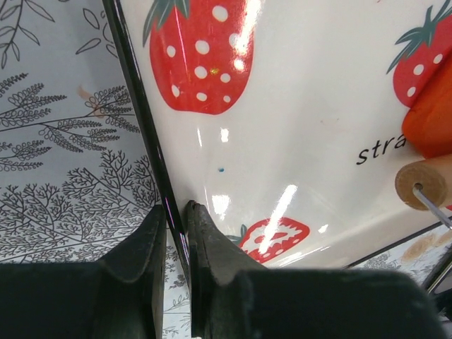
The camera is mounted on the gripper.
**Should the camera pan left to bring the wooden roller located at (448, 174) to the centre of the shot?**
no

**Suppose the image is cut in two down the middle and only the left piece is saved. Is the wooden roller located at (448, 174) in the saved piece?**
no

